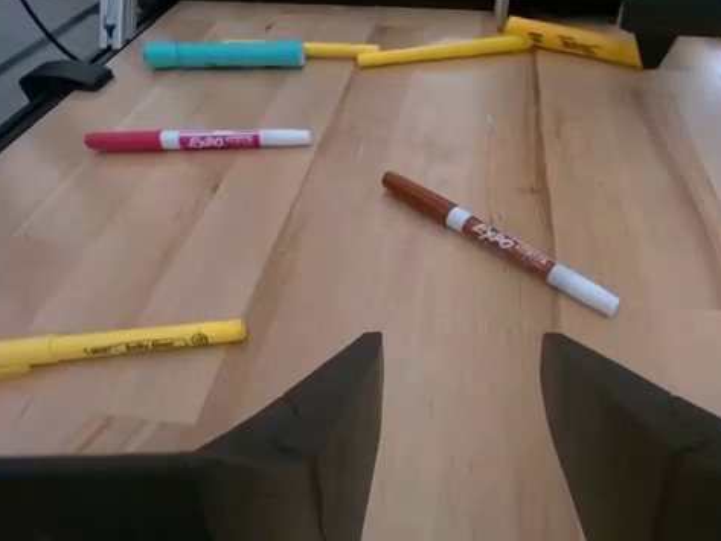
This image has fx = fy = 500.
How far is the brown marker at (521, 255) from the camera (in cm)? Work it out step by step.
Physical size: about 13.5 cm
Endpoints: (383, 178), (616, 308)
Apparent size = sqrt((616 - 383)^2 + (308 - 178)^2) = 267 px
Distance = focal length * physical size / apparent size = 500 * 13.5 / 267 = 25.3 cm
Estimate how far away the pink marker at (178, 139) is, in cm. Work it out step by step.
Physical size: about 13.4 cm
Endpoints: (86, 142), (310, 136)
Apparent size = sqrt((310 - 86)^2 + (142 - 136)^2) = 224 px
Distance = focal length * physical size / apparent size = 500 * 13.4 / 224 = 29.9 cm
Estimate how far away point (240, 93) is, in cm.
34.7
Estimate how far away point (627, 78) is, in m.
0.36
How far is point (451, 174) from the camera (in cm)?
28.3
